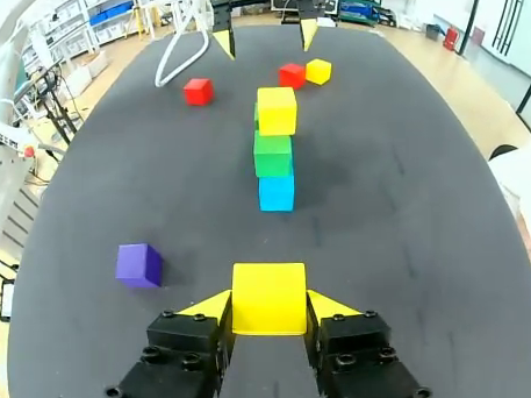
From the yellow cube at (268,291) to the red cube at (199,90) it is 306 mm.
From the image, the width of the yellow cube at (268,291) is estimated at 29 mm.
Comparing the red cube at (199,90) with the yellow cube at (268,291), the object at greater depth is the red cube.
